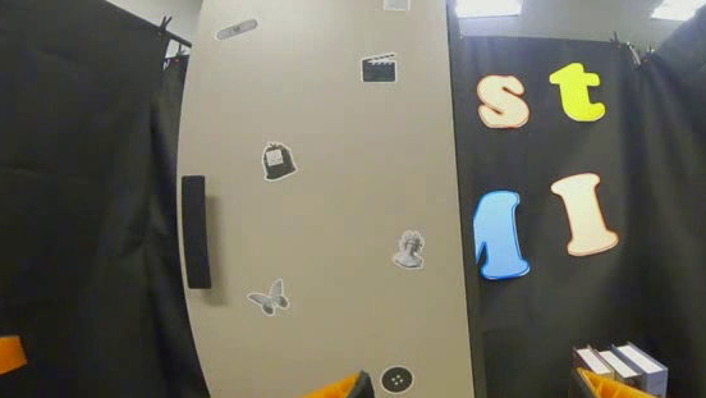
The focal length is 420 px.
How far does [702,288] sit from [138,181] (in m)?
0.60

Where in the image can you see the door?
(326, 223)

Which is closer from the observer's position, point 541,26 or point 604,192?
point 604,192

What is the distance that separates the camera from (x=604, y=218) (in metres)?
0.39

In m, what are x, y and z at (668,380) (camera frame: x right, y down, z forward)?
(0.302, 0.219, 0.288)

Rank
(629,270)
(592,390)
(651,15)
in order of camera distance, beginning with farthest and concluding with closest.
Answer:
(651,15) > (629,270) > (592,390)

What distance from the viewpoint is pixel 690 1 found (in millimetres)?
847

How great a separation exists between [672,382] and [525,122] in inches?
14.94

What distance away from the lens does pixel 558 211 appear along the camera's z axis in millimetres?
406

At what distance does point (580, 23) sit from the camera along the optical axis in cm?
112.0

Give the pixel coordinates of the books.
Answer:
[626,362]

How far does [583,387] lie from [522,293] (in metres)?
0.31

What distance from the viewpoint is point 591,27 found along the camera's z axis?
1.12 m

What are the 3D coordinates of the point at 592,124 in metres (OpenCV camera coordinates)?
(0.286, -0.105, 0.429)

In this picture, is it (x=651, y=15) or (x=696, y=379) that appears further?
(x=651, y=15)

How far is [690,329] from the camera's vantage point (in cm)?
27.7

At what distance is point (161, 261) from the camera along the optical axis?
0.42m

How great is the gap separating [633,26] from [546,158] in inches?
44.68

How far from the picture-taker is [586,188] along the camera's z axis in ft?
1.33
